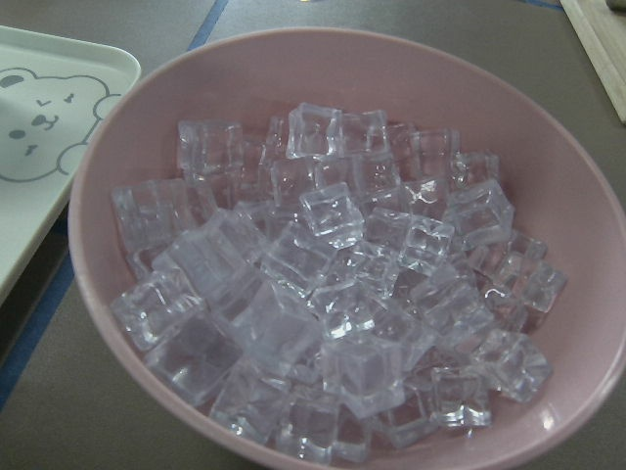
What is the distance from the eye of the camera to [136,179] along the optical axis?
0.183 m

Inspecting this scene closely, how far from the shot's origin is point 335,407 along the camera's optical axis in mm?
151

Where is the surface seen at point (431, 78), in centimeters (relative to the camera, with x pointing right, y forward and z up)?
(5.9, 22.8, 8.0)

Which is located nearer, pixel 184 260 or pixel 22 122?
pixel 184 260

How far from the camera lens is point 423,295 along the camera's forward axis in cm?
18.9

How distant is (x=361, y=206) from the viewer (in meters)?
0.215

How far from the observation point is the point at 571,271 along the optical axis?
0.189 meters

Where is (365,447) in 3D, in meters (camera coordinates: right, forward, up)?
(0.017, 0.147, -0.068)

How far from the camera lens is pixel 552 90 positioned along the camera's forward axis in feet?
1.278

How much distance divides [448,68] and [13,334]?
244mm

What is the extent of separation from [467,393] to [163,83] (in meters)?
0.172

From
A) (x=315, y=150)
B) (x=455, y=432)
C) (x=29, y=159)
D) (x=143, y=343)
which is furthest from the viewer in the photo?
(x=29, y=159)

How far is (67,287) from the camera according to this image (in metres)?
0.231

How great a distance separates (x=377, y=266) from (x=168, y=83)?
11.8 cm

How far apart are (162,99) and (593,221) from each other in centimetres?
18.7

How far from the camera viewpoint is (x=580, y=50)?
43.6 cm

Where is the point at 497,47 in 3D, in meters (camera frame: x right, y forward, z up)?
(0.170, 0.419, 0.176)

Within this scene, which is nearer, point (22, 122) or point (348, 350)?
point (348, 350)

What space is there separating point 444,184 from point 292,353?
0.116 m

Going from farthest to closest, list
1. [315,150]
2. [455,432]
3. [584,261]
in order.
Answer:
[315,150] → [584,261] → [455,432]

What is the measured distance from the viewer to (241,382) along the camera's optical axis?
0.142 meters

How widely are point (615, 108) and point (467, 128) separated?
9.38 inches

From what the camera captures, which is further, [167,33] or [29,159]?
[167,33]
